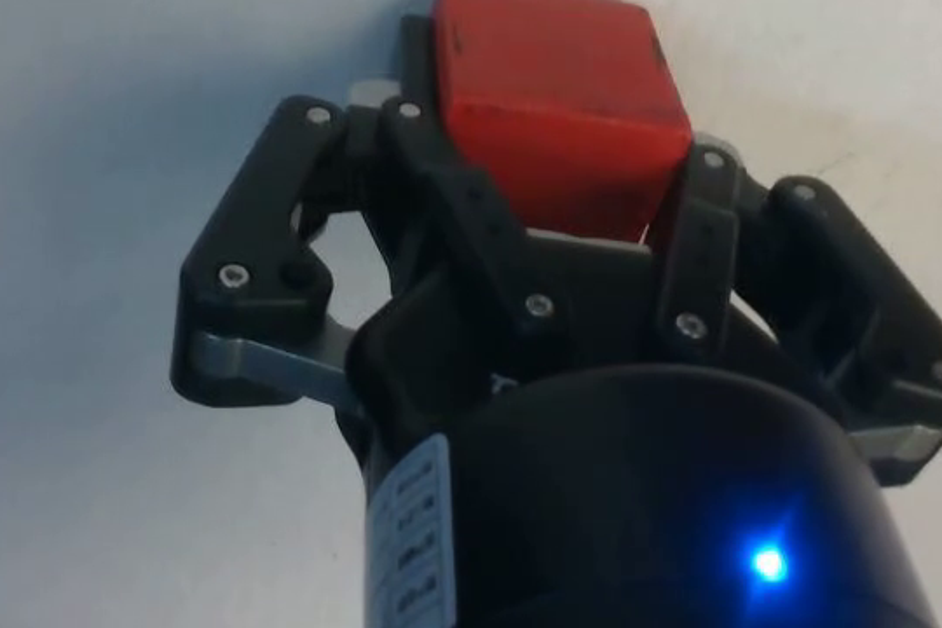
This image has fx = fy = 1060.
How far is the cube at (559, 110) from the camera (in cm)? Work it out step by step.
Real span ≈ 5.1 cm
Opposite edges: (438, 91), (692, 132)
Span in the image = √((692 − 438)² + (132 − 91)²) = 257 px
Distance = focal length × real span ÷ span in the image = 1060 × 5.1 ÷ 257 = 21.0 cm
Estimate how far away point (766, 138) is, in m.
0.287
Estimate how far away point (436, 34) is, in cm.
24.2
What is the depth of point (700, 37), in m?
0.265
